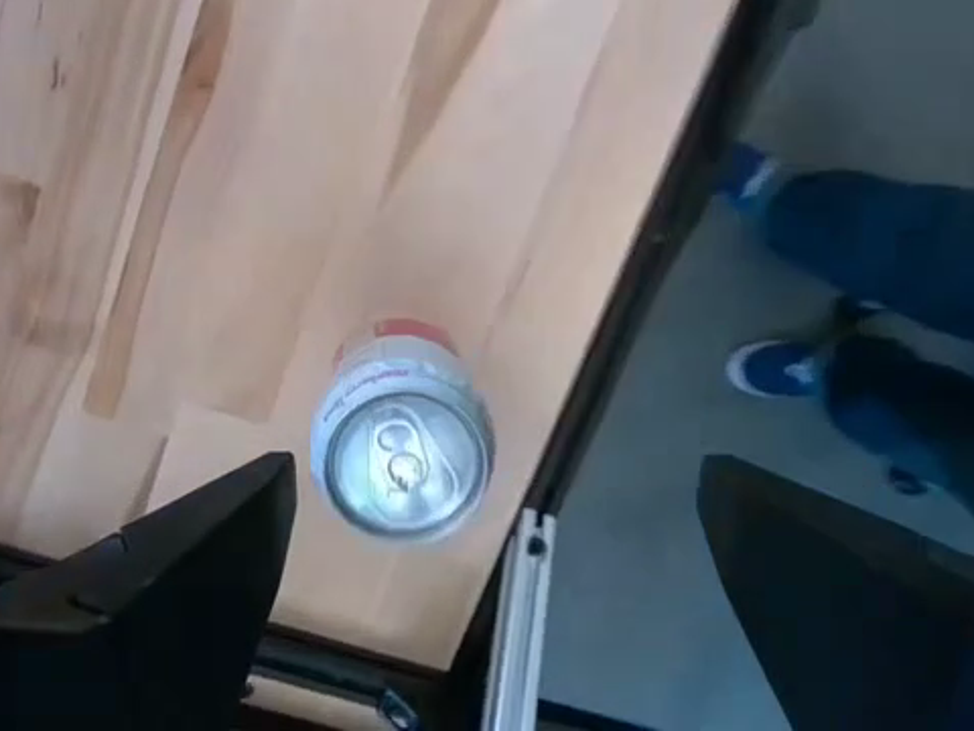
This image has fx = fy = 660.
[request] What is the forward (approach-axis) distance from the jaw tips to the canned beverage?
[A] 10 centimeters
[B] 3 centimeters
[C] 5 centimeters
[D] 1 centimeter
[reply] A
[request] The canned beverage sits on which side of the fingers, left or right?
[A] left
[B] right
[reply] A
